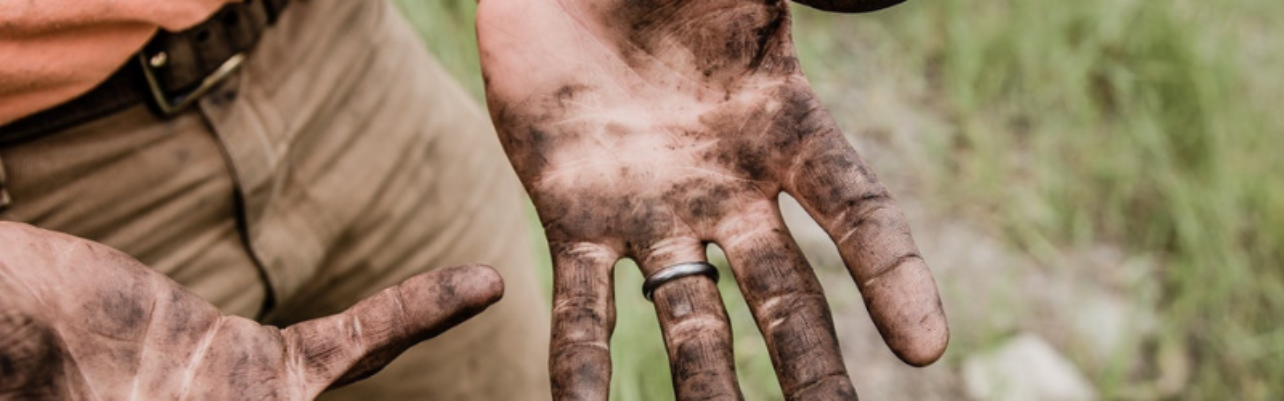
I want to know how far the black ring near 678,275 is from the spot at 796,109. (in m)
About 0.070 m.
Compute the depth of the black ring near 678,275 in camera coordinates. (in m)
About 0.605 m.
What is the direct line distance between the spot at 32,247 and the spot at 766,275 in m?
About 0.223 m.
